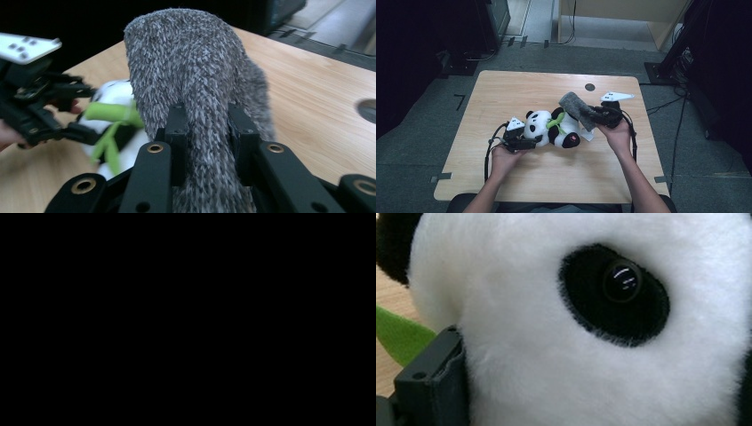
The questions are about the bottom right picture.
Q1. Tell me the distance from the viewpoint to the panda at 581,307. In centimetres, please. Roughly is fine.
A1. 7

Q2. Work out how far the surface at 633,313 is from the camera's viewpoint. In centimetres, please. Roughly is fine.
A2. 7

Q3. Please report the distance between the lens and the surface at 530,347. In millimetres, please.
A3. 73

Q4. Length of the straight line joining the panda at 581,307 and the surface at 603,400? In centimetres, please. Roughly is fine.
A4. 2

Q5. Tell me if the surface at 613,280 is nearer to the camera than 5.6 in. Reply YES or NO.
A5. YES.

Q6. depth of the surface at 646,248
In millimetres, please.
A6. 71

